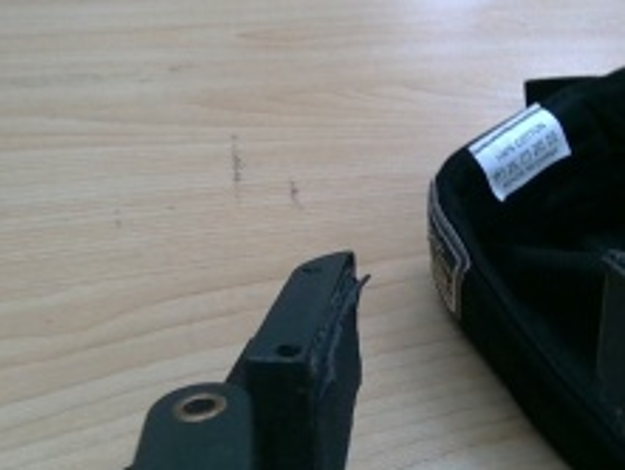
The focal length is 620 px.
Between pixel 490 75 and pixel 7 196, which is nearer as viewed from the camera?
pixel 7 196

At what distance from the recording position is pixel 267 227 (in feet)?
0.76

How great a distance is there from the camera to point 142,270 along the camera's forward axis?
0.22m

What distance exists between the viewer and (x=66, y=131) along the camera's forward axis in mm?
273

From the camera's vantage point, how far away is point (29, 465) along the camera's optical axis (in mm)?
174

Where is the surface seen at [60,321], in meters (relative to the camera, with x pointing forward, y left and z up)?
(0.206, 0.077, -0.027)

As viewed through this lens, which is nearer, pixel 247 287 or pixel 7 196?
pixel 247 287

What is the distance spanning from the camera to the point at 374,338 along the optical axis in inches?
7.76

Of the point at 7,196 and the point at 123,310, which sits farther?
the point at 7,196

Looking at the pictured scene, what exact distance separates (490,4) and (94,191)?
244 mm

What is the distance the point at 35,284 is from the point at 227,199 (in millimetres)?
70

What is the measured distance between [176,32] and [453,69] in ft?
0.46

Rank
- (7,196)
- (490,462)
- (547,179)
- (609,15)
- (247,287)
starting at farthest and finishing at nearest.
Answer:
(609,15) > (7,196) > (247,287) > (547,179) > (490,462)

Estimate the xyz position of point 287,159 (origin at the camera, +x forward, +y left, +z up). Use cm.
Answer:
(25.9, 0.9, 3.0)

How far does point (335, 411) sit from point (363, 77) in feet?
0.79

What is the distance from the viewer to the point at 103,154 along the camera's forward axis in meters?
0.26

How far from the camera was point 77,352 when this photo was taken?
19.8 cm

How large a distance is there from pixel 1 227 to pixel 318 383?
195mm

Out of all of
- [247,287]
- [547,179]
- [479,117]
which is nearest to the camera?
[547,179]

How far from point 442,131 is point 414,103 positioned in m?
0.02

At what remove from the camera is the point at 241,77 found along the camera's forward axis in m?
0.30

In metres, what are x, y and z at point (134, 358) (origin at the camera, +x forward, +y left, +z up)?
(0.196, 0.053, -0.038)

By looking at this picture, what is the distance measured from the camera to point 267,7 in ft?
1.14
